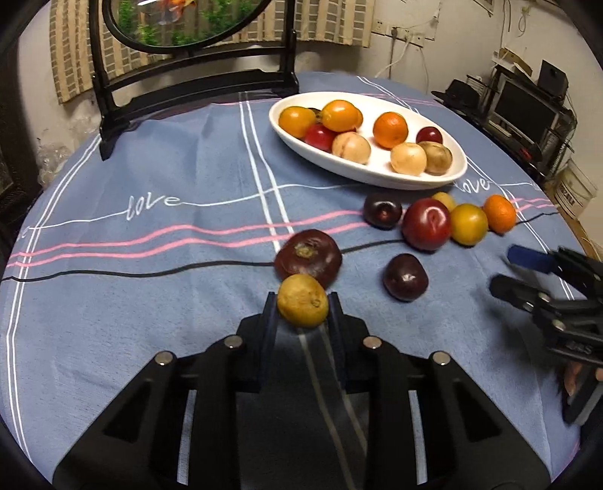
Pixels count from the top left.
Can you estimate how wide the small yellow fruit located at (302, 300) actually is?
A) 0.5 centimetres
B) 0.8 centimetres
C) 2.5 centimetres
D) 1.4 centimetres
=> C)
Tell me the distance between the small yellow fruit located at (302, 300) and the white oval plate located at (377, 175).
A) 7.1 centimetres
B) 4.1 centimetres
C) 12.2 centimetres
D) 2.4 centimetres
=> C)
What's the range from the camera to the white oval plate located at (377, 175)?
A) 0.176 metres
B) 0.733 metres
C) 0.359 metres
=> A)
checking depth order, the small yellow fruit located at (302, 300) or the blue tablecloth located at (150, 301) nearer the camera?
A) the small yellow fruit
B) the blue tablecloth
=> A)
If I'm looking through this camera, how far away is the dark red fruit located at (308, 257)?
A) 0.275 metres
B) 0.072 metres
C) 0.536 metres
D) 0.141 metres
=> D)
